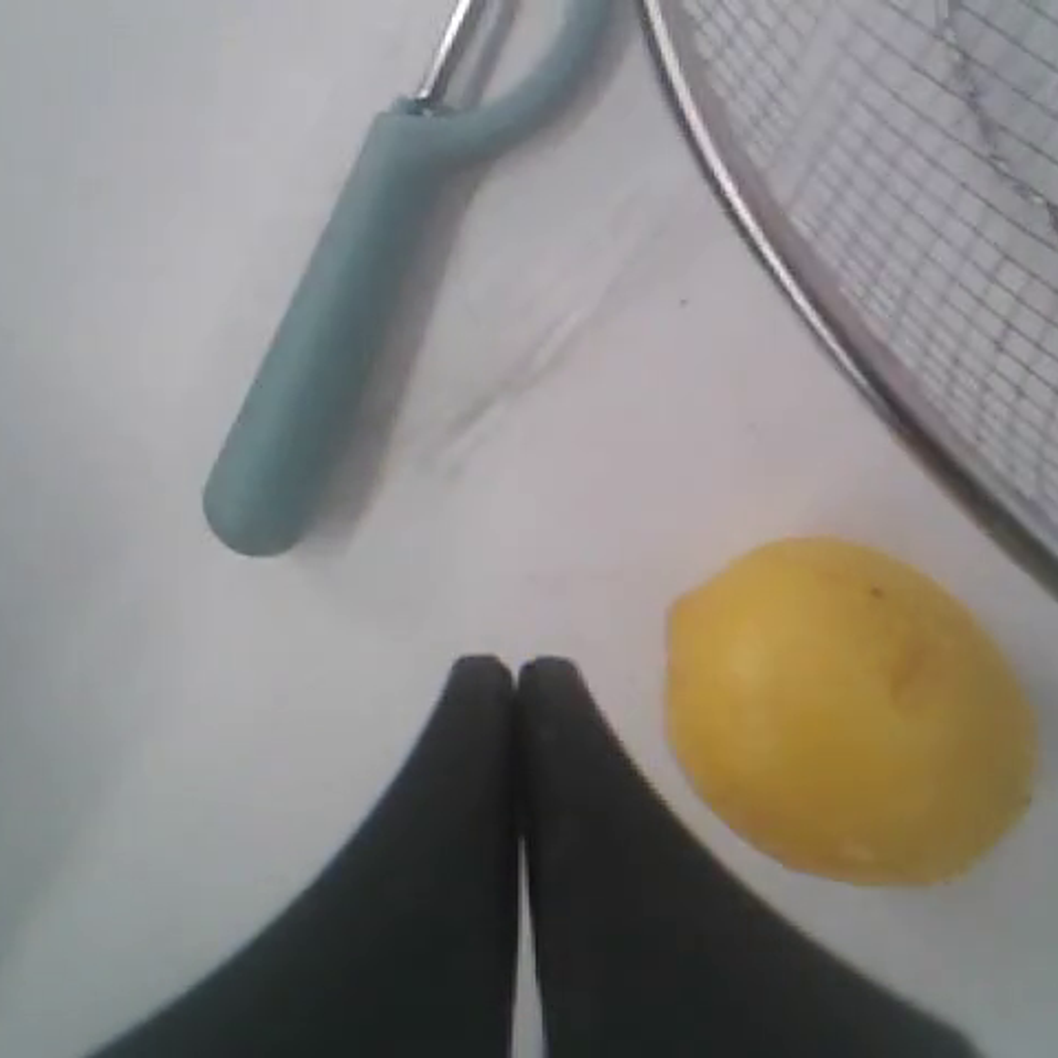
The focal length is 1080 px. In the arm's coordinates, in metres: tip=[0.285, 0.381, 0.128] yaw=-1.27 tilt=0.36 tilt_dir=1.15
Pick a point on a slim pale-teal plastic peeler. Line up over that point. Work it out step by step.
Slim pale-teal plastic peeler: at (292, 428)
Spot straight below the gripper: (640, 584)
Error right in the image: about -0.071 m
Error up in the image: about 0.030 m
Image right, in the arm's axes = (cos(yaw), sin(yaw)) = (cos(-1.27), sin(-1.27)) = (0.296, -0.955)
Image up, in the arm's axes = (-sin(yaw), cos(yaw)) = (0.955, 0.296)
Move = error right * image right + error up * image up = -0.071 * (0.296, -0.955) + 0.030 * (0.955, 0.296) = (0.008, 0.077) m
Target = tip + move = (0.285, 0.381) + (0.008, 0.077) = (0.293, 0.458) m
Distance to move = sqrt(0.008^2 + 0.077^2) = 0.077 m
Lined up before the move (within 0.02 m)? 0.077 >= 0.02, so no
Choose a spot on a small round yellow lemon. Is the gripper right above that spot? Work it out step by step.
Small round yellow lemon: at (849, 721)
Spot straight below the gripper: (640, 584)
Error right in the image: about 0.038 m
Error up in the image: about -0.008 m
Image right, in the arm's axes = (cos(yaw), sin(yaw)) = (cos(-1.27), sin(-1.27)) = (0.296, -0.955)
Image up, in the arm's axes = (-sin(yaw), cos(yaw)) = (0.955, 0.296)
Move = error right * image right + error up * image up = 0.038 * (0.296, -0.955) + (-0.008) * (0.955, 0.296) = (0.004, -0.039) m
Target = tip + move = (0.285, 0.381) + (0.004, -0.039) = (0.289, 0.342) m
Distance to move = sqrt(0.004^2 + (-0.039)^2) = 0.039 m
Lined up (within 0.02 m)? 0.039 >= 0.02, so no
